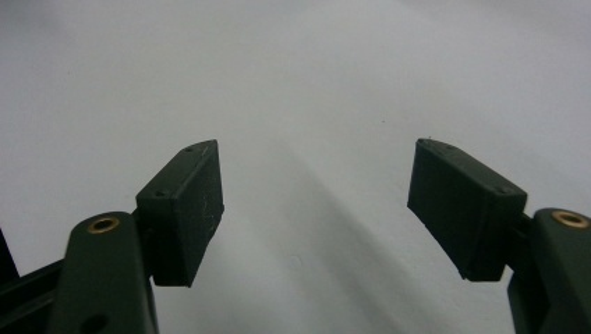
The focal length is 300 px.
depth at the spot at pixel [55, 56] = 21 cm
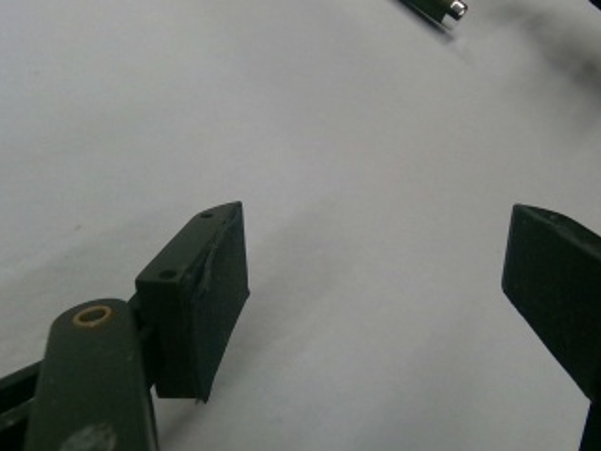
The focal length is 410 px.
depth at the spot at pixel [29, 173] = 14 cm
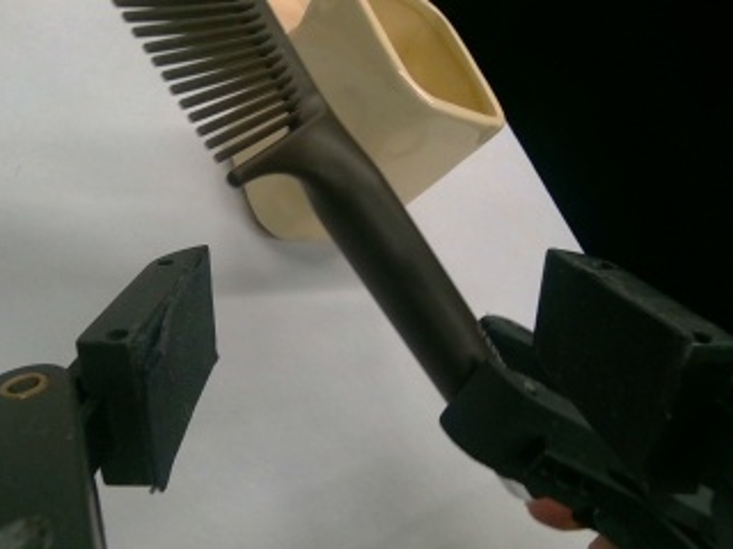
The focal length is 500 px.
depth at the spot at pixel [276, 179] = 24 cm
